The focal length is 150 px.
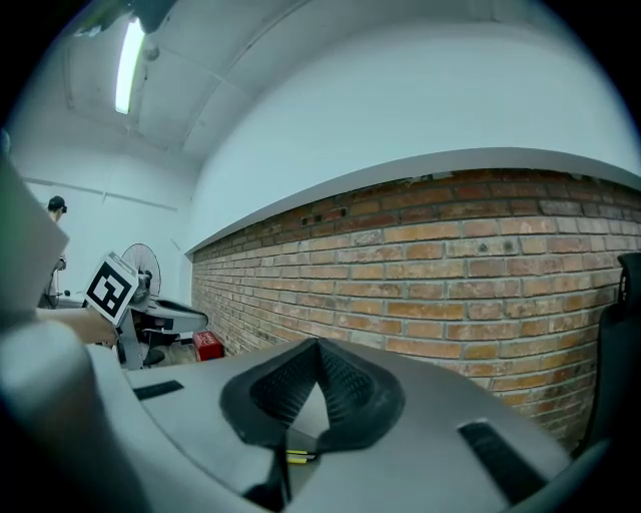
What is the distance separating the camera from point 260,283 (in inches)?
31.51

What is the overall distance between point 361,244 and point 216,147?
232.3 centimetres

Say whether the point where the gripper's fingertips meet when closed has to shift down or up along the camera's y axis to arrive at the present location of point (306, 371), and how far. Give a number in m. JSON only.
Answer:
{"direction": "down", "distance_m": 0.024}

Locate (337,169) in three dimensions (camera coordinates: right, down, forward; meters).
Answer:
(0.051, -0.277, 0.427)

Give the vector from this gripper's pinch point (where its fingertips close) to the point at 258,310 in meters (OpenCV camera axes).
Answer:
(-0.337, 0.230, 0.680)

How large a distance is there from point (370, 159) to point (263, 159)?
597 mm

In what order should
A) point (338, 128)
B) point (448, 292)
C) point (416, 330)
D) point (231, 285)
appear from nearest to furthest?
point (448, 292), point (416, 330), point (338, 128), point (231, 285)

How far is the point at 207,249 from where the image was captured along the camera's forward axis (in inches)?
56.31

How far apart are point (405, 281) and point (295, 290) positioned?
1.431 feet

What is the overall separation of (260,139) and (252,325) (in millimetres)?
1132

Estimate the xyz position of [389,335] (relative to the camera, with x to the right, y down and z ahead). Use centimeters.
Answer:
(21.3, 23.7, 42.1)

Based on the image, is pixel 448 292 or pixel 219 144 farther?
pixel 219 144

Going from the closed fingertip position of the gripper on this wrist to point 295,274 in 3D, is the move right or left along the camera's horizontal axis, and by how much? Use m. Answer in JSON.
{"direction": "left", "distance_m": 0.102}

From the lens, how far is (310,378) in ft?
0.308

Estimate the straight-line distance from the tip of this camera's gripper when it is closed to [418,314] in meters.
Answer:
0.416

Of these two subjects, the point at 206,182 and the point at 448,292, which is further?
the point at 206,182

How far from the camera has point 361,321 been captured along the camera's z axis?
47.8 cm

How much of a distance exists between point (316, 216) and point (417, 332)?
1.824 ft

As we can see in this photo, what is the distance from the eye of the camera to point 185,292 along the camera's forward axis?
1732 mm

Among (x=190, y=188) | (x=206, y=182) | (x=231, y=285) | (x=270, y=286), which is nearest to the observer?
(x=270, y=286)

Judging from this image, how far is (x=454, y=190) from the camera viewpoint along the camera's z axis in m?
0.348

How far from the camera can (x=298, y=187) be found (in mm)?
510

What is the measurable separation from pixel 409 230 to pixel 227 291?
120.0 cm

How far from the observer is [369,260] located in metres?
0.488

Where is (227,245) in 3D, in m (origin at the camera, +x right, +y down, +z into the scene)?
(-0.747, -0.108, 1.107)

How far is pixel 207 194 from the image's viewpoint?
1.264 m
